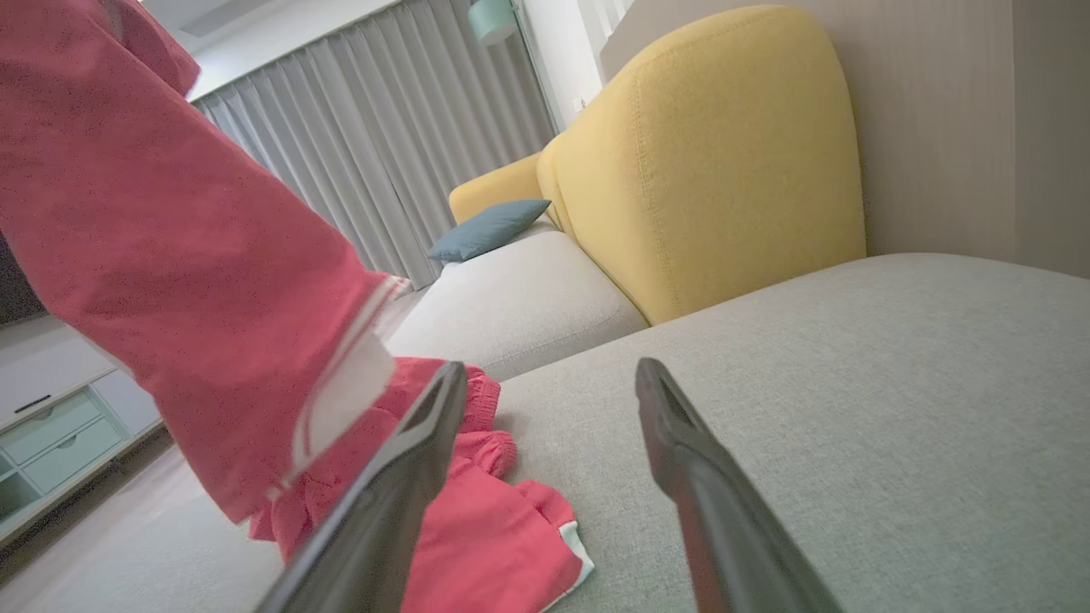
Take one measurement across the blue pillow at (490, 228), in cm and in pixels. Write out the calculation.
Physical size ≈ 52.7 cm
Edge pixels: (438, 259), (543, 199)
Size in the image = √((543 − 438)² + (259 − 199)²) = 121 px
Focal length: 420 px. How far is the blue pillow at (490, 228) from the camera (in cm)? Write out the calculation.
Distance = focal length × physical size / size in the image = 420 × 52.7 / 121 = 182.9 cm
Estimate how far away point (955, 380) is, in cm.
24.6
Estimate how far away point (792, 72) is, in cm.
49.3
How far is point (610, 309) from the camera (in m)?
0.70
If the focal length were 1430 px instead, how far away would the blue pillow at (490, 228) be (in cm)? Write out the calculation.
Distance = focal length × physical size / size in the image = 1430 × 52.7 / 121 = 622.8 cm
